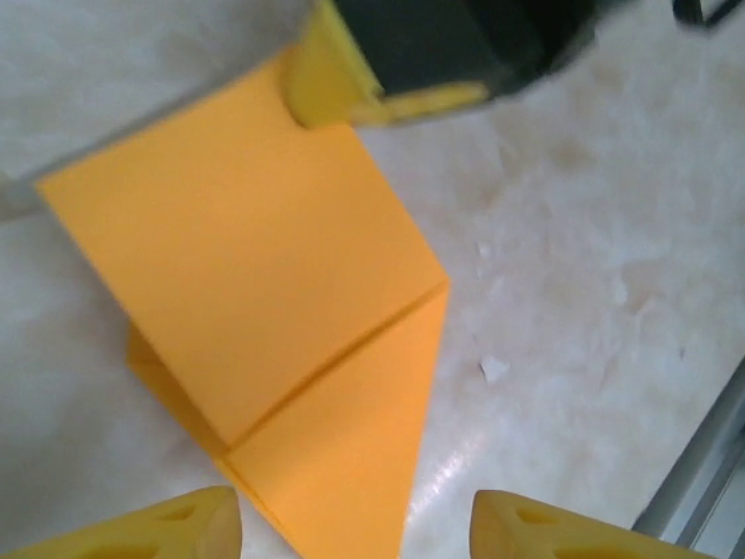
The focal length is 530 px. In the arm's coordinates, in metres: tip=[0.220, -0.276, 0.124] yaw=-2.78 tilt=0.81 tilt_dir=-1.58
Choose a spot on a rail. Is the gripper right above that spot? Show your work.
Rail: pixel (720, 453)
Going straight down, the gripper lands at: (261, 497)
Offset right in the image ≈ 0.244 m
Offset up in the image ≈ 0.019 m
Image right, in the arm's axes = (cos(yaw), sin(yaw)) = (cos(-2.78), sin(-2.78)) = (-0.935, -0.354)
Image up, in the arm's axes = (-sin(yaw), cos(yaw)) = (0.354, -0.935)
Move = offset right × image right + offset up × image up = 0.244 × (-0.935, -0.354) + 0.019 × (0.354, -0.935) = (-0.221, -0.104) m
Goal = tip + move = (0.220, -0.276) + (-0.221, -0.104) = (-0.001, -0.380) m
Length of the move = √((-0.221)² + (-0.104)²) = 0.244 m
Lined up (within 0.02 m)? 0.244 ≥ 0.02, so no
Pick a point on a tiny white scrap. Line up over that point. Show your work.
Tiny white scrap: pixel (491, 369)
Going straight down, the gripper lands at: (261, 497)
Offset right in the image ≈ 0.107 m
Offset up in the image ≈ 0.054 m
Image right, in the arm's axes = (cos(yaw), sin(yaw)) = (cos(-2.78), sin(-2.78)) = (-0.935, -0.354)
Image up, in the arm's axes = (-sin(yaw), cos(yaw)) = (0.354, -0.935)
Move = offset right × image right + offset up × image up = 0.107 × (-0.935, -0.354) + 0.054 × (0.354, -0.935) = (-0.081, -0.088) m
Goal = tip + move = (0.220, -0.276) + (-0.081, -0.088) = (0.139, -0.364) m
Length of the move = √((-0.081)² + (-0.088)²) = 0.120 m
Lined up already (within 0.02 m)? 0.120 ≥ 0.02, so no
